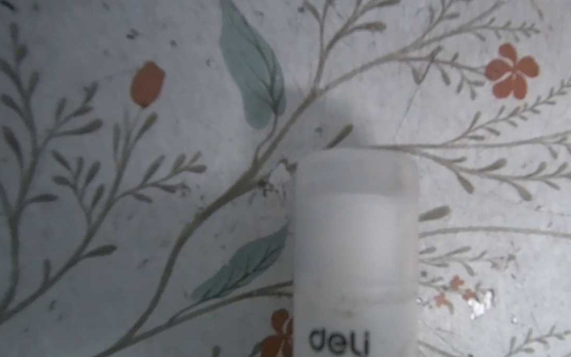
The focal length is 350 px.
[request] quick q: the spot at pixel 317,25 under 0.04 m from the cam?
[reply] no
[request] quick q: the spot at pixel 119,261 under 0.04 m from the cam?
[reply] no
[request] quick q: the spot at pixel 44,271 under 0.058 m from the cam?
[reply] no
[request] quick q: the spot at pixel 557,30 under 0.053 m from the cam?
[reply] no
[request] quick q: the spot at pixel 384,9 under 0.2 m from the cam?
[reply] yes
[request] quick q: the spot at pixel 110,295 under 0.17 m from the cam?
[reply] yes
